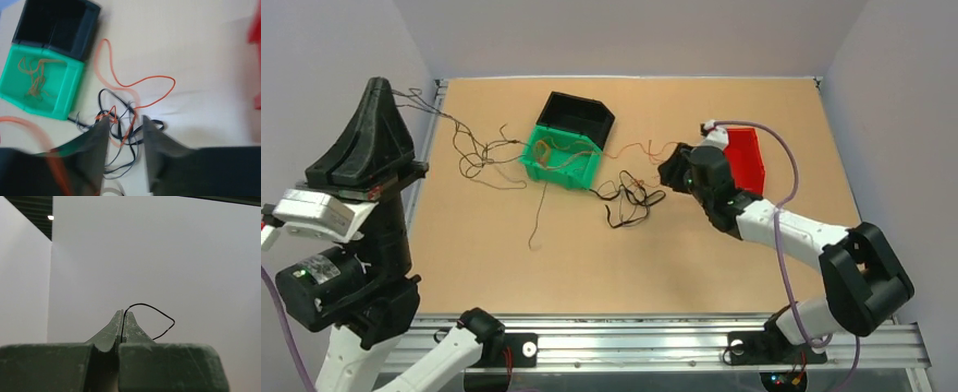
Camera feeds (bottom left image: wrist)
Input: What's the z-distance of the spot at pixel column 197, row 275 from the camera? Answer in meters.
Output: It's roughly 0.79 meters from the lens.
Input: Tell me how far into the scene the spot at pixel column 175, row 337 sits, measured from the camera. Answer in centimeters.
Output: The spot at pixel column 175, row 337 sits about 79 centimeters away.
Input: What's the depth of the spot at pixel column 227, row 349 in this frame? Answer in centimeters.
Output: I'd estimate 82 centimeters.
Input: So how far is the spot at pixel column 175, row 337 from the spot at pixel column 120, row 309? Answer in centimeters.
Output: ~31 centimeters
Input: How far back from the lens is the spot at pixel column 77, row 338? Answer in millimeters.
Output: Looks like 729 millimeters.
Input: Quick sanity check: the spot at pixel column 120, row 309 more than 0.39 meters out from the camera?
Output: yes
